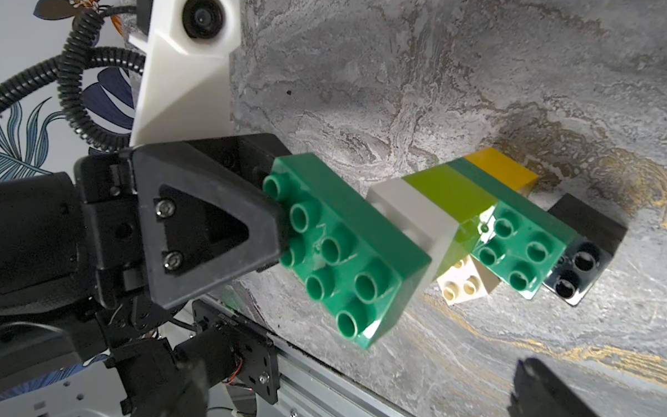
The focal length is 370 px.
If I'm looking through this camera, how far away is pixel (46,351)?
About 22.5 centimeters from the camera.
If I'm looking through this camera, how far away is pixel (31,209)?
About 19.5 centimeters from the camera.
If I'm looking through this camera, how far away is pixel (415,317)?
About 29.1 centimeters from the camera.
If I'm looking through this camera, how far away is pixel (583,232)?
About 16.2 centimeters from the camera.
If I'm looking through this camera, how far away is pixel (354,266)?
About 11.7 centimeters from the camera.
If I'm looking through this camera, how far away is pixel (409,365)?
About 30.8 centimeters from the camera.
